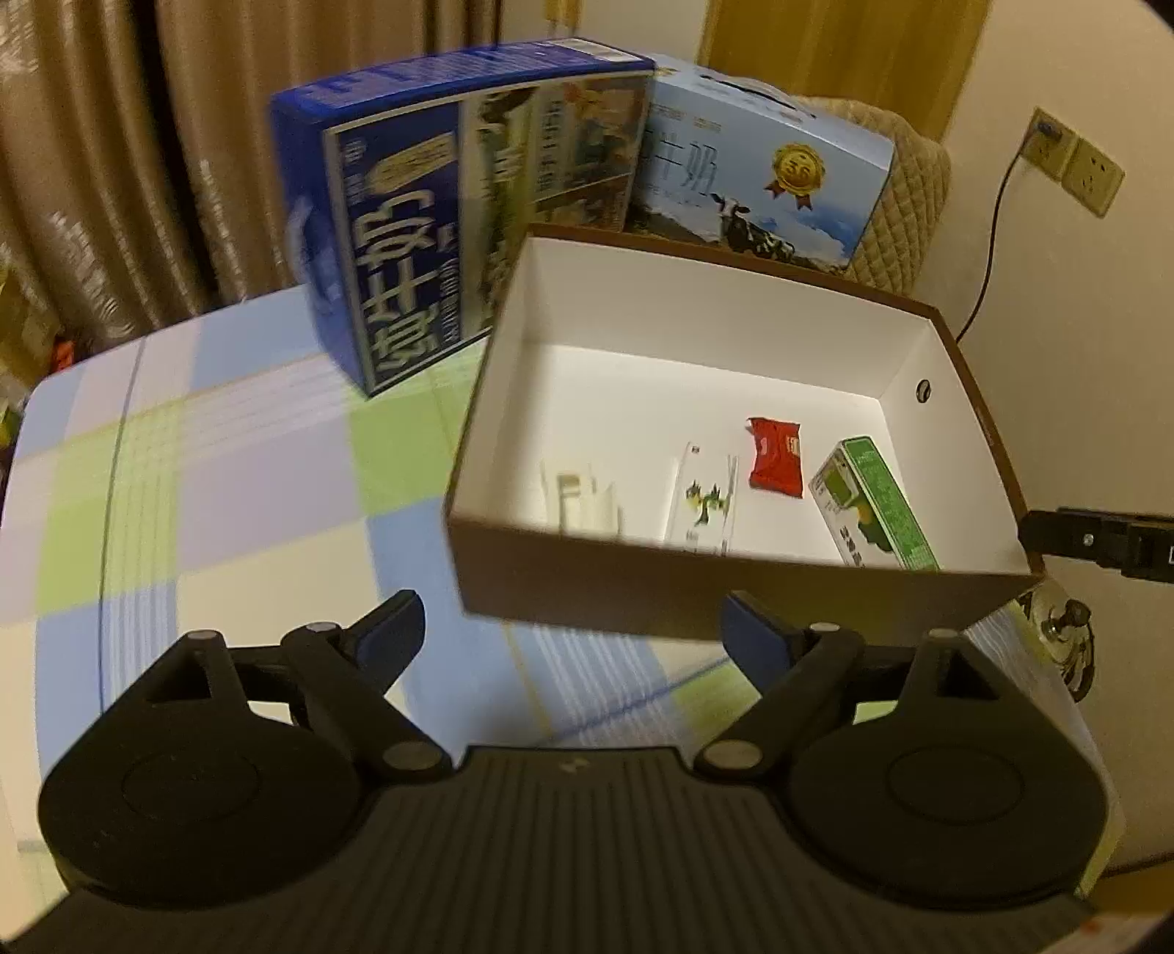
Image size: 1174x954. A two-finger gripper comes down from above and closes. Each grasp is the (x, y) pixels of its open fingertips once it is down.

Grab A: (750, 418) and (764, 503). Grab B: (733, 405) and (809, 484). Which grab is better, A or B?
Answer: A

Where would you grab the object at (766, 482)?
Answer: [[718, 435], [819, 451]]

